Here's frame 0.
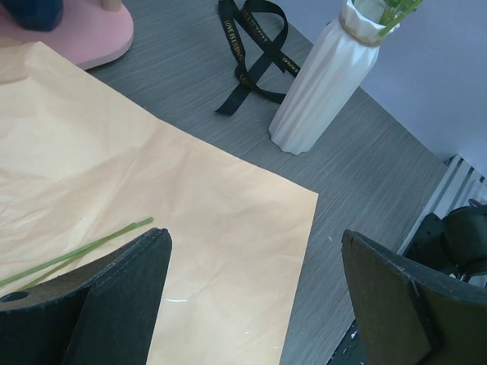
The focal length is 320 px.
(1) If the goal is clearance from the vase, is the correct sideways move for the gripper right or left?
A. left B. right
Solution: A
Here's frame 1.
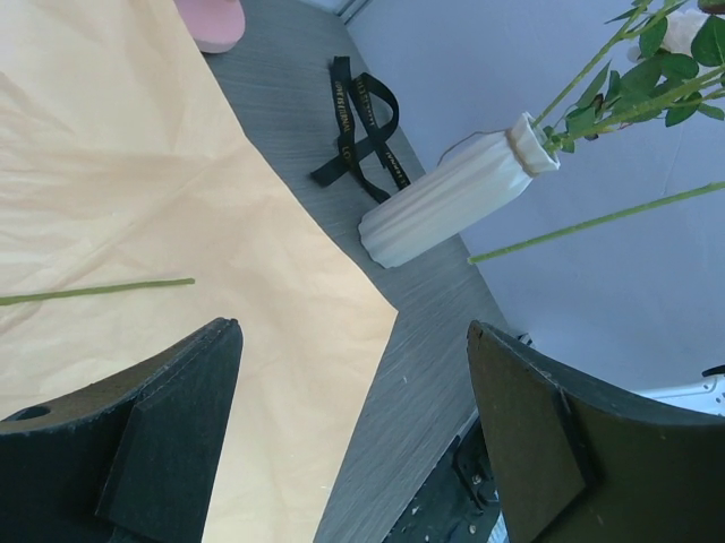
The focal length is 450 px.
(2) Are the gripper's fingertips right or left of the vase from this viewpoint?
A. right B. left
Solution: B
